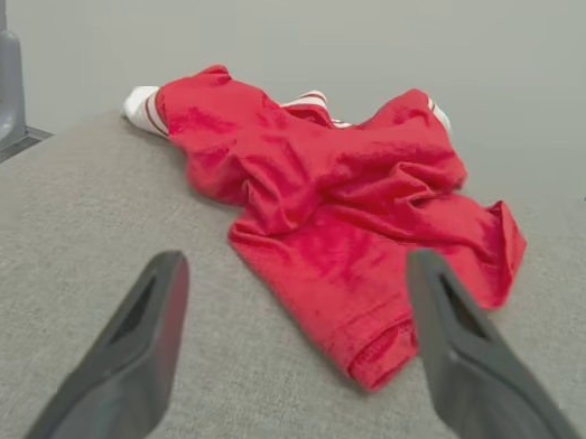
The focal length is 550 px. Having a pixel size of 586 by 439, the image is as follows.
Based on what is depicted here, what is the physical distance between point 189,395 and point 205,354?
2.2 centimetres

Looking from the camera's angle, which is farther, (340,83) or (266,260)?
(340,83)

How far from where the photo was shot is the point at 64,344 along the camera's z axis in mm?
236

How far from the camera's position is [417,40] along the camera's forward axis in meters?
0.785

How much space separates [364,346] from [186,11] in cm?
75.8

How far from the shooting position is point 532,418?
0.067 meters

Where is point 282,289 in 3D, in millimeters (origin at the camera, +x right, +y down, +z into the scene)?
(-5, 34, 267)

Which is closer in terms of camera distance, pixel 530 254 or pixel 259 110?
pixel 530 254

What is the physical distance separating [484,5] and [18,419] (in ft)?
2.437

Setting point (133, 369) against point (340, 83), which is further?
point (340, 83)

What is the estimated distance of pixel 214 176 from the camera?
13.03 inches

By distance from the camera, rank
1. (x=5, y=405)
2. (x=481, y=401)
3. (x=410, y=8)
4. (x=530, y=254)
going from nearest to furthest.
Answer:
(x=481, y=401)
(x=5, y=405)
(x=530, y=254)
(x=410, y=8)

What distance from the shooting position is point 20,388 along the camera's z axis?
21.6 centimetres

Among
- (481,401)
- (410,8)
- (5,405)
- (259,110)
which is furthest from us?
(410,8)

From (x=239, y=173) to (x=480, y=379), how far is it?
257mm

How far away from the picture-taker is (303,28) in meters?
0.821

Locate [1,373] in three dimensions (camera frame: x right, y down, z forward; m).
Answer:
(-0.117, 0.062, 0.221)

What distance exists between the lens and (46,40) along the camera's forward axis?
0.949m

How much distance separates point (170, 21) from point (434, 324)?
87.7cm

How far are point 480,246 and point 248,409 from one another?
0.570 ft

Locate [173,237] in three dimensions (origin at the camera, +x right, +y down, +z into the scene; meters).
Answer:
(-0.066, 0.010, 0.308)

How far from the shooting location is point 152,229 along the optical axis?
0.314m

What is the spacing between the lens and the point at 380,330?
0.762ft
